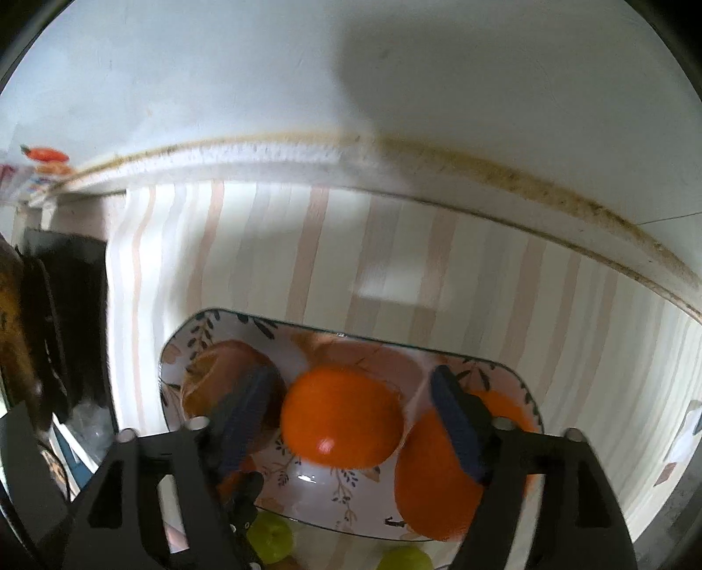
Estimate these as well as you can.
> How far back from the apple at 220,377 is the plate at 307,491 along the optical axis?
Taking the apple at 220,377 as the reference, the plate at 307,491 is farther away by 5 centimeters.
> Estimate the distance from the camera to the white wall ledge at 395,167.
From the viewpoint of this photo, the white wall ledge at 395,167 is 12 centimeters away.
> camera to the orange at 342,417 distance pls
The orange at 342,417 lies at roughly 10 centimeters from the camera.
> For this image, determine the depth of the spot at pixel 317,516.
The spot at pixel 317,516 lies at roughly 16 centimeters from the camera.
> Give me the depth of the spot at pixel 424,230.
The depth of the spot at pixel 424,230 is 15 centimeters.
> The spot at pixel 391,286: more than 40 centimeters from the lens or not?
No.
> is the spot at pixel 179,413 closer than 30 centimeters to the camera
Yes.
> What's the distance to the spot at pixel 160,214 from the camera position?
From the lens, the spot at pixel 160,214 is about 19 centimeters away.
